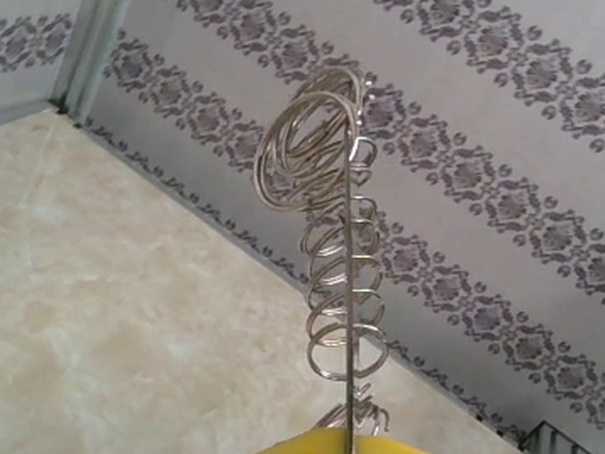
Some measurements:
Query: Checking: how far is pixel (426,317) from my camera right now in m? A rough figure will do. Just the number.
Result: 0.82
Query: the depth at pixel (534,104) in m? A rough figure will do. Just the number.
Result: 0.68
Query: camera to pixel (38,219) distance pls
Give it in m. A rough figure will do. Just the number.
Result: 0.67
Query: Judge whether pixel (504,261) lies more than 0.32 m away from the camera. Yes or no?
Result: yes
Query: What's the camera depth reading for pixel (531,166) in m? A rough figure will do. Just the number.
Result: 0.70
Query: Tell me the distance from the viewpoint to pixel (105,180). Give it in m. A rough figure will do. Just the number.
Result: 0.77
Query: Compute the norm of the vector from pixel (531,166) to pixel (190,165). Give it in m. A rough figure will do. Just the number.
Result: 0.43
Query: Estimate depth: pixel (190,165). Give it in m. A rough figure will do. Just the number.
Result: 0.87
